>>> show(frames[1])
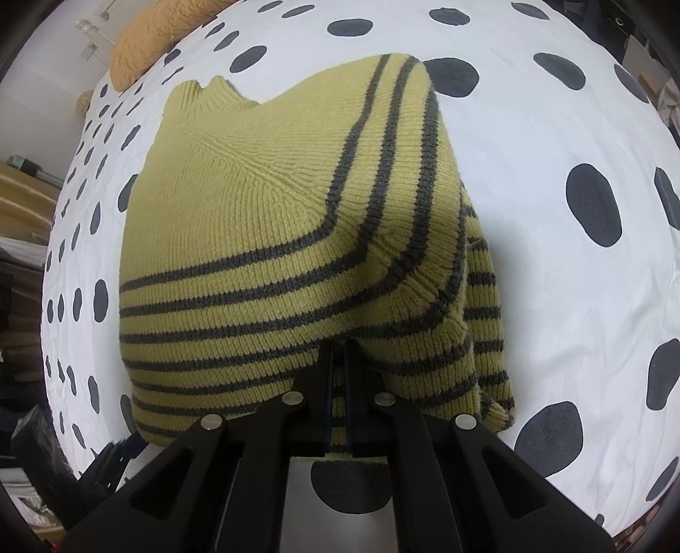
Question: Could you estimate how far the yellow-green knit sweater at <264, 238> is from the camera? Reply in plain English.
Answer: Looks like 136 mm.

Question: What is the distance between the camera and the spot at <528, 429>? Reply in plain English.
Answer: It's about 113 mm away.

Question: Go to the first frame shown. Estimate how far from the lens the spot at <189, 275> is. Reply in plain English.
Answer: It's about 145 mm away.

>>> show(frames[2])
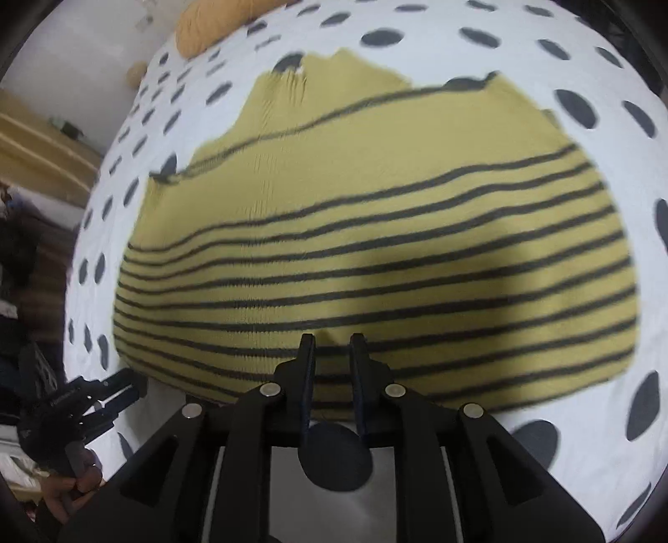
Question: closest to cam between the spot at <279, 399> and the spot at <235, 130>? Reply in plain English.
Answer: The spot at <279, 399> is nearer.

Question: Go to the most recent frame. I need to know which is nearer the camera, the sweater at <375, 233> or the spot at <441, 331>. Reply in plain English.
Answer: Pretty sure it's the spot at <441, 331>.

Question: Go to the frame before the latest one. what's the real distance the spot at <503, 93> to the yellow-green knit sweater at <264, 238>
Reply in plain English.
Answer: Around 220 mm, point to point.

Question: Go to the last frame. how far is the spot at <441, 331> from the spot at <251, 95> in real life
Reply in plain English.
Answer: roughly 315 mm

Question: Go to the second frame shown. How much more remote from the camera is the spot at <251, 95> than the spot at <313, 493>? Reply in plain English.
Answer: The spot at <251, 95> is farther by 103 mm.

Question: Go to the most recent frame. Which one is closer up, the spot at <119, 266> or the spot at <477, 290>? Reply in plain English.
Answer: The spot at <477, 290> is nearer the lens.

